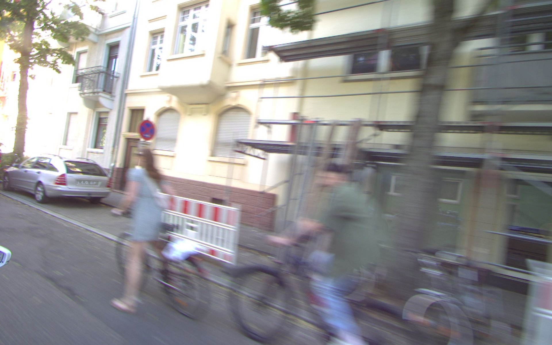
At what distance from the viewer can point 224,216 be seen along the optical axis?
483 cm

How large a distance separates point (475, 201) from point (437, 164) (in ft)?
9.14

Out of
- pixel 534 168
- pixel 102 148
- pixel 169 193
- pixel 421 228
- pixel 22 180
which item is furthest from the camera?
pixel 102 148

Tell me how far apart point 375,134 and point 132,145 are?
35.0ft

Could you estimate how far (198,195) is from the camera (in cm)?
1007

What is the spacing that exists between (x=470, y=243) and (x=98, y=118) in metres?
16.4

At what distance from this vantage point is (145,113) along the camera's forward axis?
482 inches

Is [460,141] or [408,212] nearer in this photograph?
[408,212]

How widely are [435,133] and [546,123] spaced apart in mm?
2372

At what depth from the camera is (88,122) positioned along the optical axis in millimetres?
14628

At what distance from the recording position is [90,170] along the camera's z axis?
28.9 feet

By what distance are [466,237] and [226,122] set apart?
7.79 meters

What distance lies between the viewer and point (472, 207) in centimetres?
603

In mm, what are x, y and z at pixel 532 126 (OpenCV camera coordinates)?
(4330, -881, 4809)

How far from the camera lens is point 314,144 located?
594cm

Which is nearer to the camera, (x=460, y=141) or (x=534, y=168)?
(x=534, y=168)

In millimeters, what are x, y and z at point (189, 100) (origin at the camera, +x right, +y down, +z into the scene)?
(-3254, -2831, 10501)

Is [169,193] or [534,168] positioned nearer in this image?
[169,193]

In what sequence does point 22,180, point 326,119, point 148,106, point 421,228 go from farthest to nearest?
point 148,106
point 22,180
point 326,119
point 421,228

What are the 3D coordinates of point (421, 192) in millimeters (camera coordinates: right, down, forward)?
(2031, 162, 3983)

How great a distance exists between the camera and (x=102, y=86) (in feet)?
48.0

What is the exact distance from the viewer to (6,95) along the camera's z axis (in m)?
21.2

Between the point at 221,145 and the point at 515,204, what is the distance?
8250 millimetres
